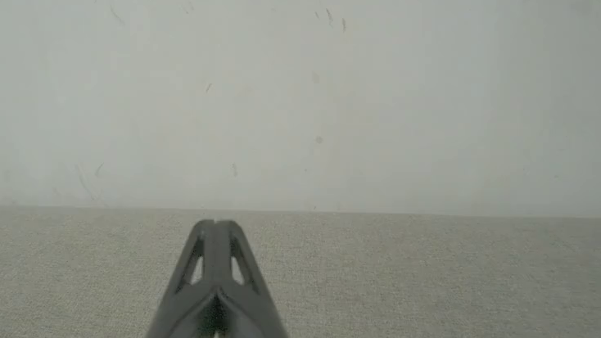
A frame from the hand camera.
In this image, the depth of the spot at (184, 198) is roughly 62.4 centimetres.
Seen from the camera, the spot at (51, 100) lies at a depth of 55.2 centimetres.
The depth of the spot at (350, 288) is 33.4 centimetres.
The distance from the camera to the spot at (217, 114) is 56.0 centimetres.
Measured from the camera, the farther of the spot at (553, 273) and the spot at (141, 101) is the spot at (141, 101).
